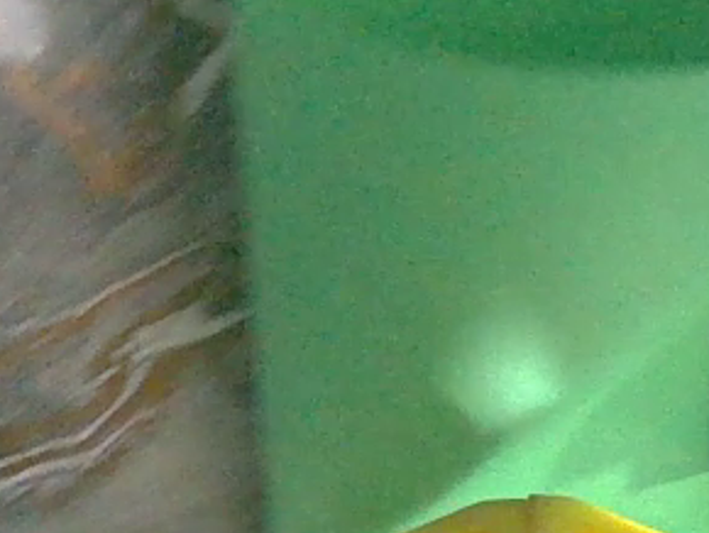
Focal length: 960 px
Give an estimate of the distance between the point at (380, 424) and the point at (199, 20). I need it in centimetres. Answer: 4.5
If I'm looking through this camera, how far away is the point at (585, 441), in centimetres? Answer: 11.9
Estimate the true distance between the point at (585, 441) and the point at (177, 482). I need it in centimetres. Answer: 5.2
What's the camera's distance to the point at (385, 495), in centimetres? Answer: 10.4
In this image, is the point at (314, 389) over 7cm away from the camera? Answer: yes
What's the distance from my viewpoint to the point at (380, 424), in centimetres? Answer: 10.0
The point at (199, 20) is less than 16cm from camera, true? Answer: yes
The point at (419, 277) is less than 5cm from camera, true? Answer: no
